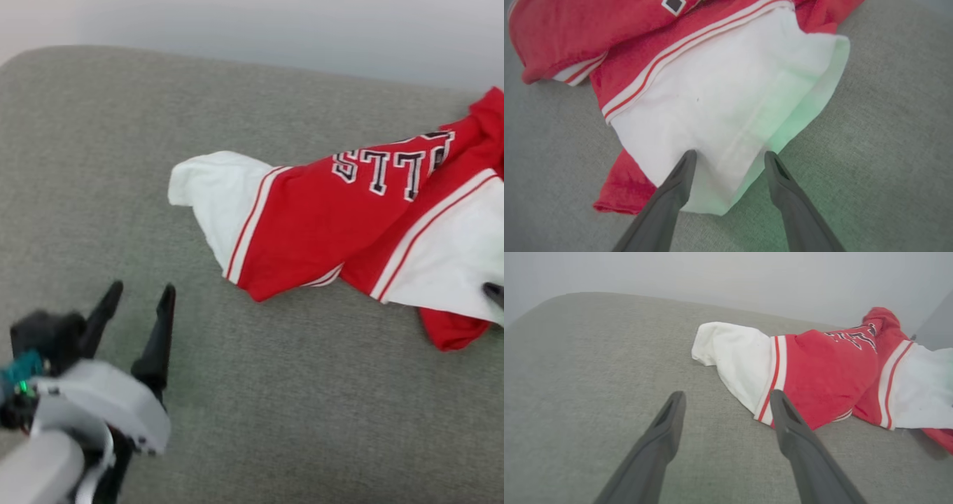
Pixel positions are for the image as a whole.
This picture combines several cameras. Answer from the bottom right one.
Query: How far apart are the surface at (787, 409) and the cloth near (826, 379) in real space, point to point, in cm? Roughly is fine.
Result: 15 cm.
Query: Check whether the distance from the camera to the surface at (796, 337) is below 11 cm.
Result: Nope.
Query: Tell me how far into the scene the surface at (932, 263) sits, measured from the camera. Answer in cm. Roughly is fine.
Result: 48 cm.
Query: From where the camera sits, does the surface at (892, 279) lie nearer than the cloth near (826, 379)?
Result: Nope.
